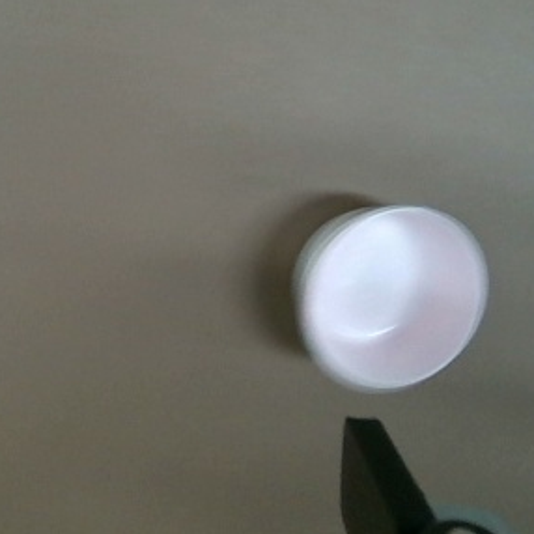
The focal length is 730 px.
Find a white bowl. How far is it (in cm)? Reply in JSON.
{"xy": [391, 279], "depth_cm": 48.5}
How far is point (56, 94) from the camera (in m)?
0.44
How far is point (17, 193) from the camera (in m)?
0.45
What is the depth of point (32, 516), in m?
0.49
